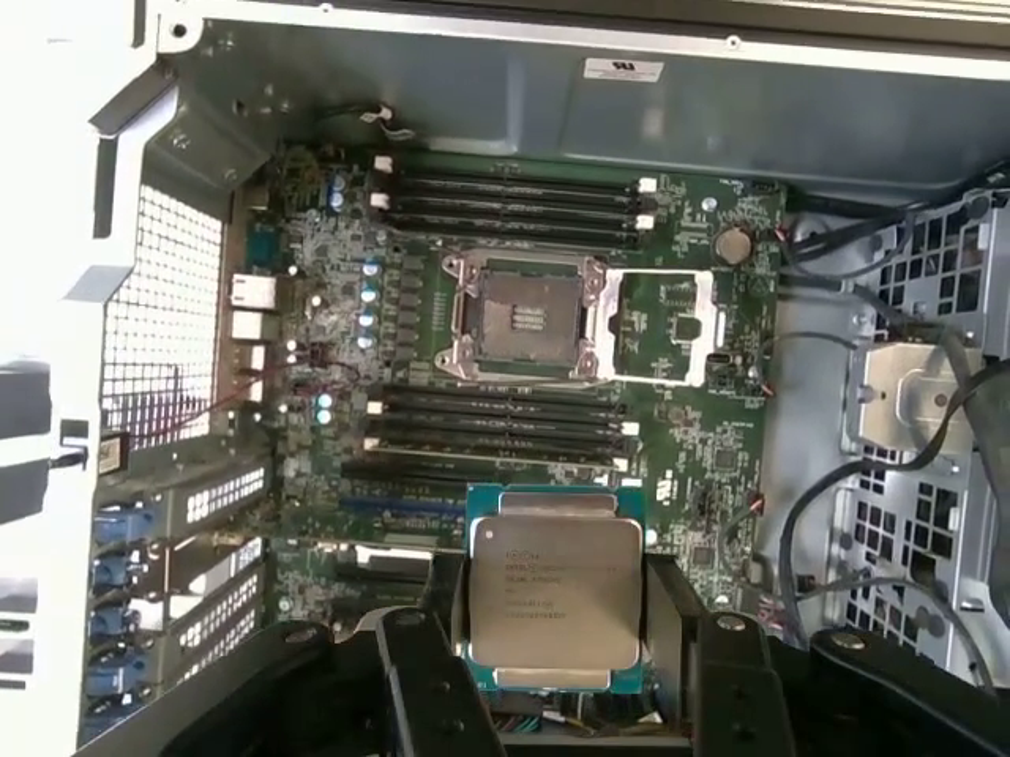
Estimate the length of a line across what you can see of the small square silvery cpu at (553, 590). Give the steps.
Actual size ≈ 5.0 cm
Edge pixels: (551, 688), (556, 488)
Apparent size = sqrt((556 - 551)^2 + (688 - 488)^2) = 200 px
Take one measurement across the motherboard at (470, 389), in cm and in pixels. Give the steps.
Actual size ≈ 28.4 cm
Edge pixels: (274, 379), (764, 404)
Apparent size = sqrt((764 - 274)^2 + (404 - 379)^2) = 491 px
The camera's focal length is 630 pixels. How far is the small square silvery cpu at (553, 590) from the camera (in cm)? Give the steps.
Distance = focal length * actual size / apparent size = 630 * 5.0 / 200 = 15.8 cm
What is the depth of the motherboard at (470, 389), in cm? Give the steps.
Distance = focal length * actual size / apparent size = 630 * 28.4 / 491 = 36.4 cm
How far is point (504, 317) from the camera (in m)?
0.36
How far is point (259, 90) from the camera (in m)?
0.28
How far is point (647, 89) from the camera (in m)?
0.26
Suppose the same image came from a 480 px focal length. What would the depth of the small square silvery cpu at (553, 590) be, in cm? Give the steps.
Distance = focal length * actual size / apparent size = 480 * 5.0 / 200 = 12.0 cm
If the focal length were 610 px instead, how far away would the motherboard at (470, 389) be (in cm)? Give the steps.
Distance = focal length * actual size / apparent size = 610 * 28.4 / 491 = 35.3 cm
